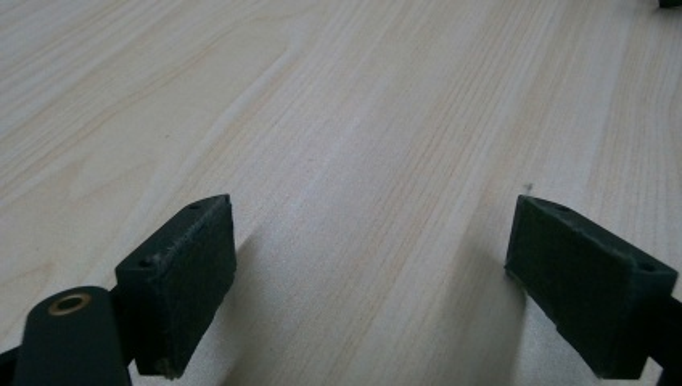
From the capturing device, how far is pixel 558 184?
0.12 m

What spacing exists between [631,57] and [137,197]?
19.9 cm

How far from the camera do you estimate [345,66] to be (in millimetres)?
141

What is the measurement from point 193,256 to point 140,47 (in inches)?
4.78

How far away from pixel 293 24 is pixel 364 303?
12.3 cm

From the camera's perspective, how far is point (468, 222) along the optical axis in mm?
109

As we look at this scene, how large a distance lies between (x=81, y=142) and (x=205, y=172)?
0.05m

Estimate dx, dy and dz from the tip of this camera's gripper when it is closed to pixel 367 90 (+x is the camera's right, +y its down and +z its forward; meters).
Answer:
(0.001, -0.047, 0.022)

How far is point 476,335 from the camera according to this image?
9.4 cm

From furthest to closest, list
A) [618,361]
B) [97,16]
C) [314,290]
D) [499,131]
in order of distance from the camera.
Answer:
[97,16] → [499,131] → [314,290] → [618,361]

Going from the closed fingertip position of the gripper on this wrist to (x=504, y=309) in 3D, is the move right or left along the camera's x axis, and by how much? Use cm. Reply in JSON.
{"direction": "right", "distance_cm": 3.6}

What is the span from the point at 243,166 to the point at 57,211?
0.196 feet

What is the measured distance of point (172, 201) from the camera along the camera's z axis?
4.41 inches

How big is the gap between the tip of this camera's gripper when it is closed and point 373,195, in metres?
0.007

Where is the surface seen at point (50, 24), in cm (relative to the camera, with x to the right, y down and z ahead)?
(-12.9, -7.5, 15.4)

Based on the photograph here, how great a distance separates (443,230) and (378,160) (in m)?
0.03

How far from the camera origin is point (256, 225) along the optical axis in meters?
0.11

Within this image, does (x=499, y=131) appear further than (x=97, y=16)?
No

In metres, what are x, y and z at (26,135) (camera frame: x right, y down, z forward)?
(-0.113, -0.021, 0.124)

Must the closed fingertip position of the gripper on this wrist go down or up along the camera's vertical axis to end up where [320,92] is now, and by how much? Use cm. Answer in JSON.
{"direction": "up", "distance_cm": 4.6}

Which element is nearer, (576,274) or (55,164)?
(576,274)

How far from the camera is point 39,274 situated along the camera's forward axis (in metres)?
0.10

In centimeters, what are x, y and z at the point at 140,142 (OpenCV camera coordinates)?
(-7.1, -1.8, 12.3)

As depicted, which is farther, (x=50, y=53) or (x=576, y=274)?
(x=50, y=53)

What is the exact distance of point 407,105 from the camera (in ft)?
0.43

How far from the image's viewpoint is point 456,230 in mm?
108

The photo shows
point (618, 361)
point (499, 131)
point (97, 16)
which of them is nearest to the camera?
point (618, 361)
